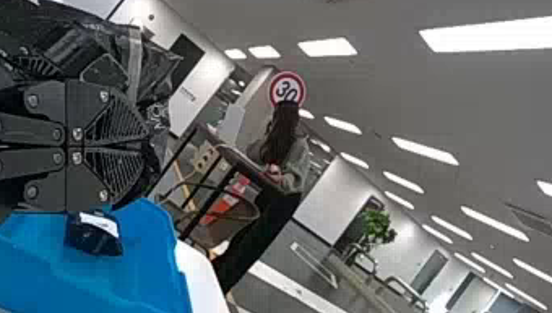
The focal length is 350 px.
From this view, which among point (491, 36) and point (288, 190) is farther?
point (491, 36)

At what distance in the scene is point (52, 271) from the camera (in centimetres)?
31.3

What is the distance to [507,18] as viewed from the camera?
7.440 ft

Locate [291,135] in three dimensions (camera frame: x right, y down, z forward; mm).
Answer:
(94, -136, 2260)

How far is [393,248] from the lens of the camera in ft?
20.19

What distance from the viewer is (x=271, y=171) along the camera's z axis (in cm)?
202.1

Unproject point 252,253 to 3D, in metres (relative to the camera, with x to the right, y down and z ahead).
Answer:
(-0.156, 0.630, 2.301)

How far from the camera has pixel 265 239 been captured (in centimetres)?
227.7

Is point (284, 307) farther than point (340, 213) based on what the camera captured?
No

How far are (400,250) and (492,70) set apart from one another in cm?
408.1

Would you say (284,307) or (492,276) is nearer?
(284,307)

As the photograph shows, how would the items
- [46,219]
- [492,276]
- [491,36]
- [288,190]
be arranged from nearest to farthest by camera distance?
[46,219] < [288,190] < [491,36] < [492,276]

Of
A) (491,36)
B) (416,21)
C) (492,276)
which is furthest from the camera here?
(492,276)

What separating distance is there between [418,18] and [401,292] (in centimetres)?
462.2

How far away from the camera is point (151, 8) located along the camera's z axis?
18.211ft

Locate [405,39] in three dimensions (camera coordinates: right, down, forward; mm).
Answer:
(1111, -1014, 3071)

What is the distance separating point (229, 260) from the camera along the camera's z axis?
7.540 ft

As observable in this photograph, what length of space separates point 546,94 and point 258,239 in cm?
233.1

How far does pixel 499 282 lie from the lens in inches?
232.84

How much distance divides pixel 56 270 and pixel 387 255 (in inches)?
250.39

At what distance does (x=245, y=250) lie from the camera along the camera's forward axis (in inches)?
89.81

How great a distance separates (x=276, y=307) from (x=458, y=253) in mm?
4198

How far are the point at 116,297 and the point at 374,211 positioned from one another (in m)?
6.25
